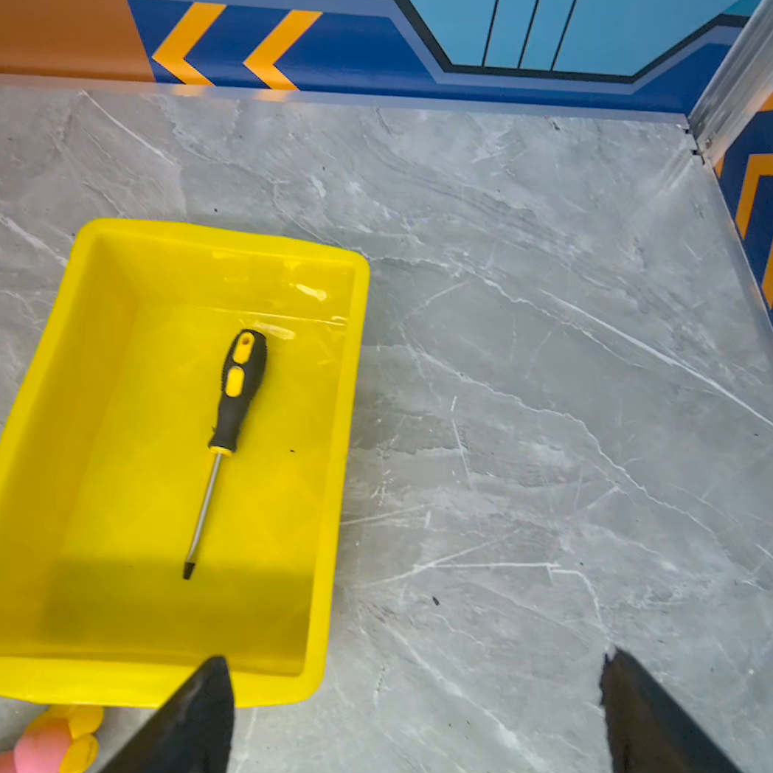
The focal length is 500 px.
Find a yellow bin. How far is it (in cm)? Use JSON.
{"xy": [49, 681], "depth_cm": 21.9}
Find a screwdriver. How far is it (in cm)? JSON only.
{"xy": [230, 411], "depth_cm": 32.6}
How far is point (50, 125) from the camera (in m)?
0.427
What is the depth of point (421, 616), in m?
0.316
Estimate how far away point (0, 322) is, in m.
0.355
